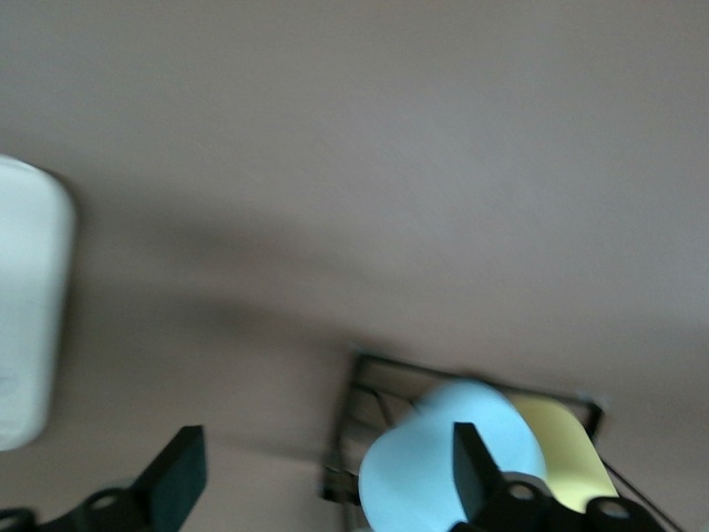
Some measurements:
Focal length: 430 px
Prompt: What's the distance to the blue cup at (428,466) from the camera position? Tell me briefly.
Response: 19.6 cm from the camera.

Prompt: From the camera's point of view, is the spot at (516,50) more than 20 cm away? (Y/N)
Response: Y.

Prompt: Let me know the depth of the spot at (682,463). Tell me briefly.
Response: Somewhere near 41.6 cm.

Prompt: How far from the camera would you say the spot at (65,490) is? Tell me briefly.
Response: 35.4 cm, roughly.

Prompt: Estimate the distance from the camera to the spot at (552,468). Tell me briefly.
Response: Roughly 23.9 cm.

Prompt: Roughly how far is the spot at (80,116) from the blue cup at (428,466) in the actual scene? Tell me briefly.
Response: Roughly 32.4 cm.

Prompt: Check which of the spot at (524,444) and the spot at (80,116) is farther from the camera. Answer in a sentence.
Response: The spot at (80,116) is further.

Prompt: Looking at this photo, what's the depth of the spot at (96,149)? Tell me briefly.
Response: Maybe 30.9 cm.

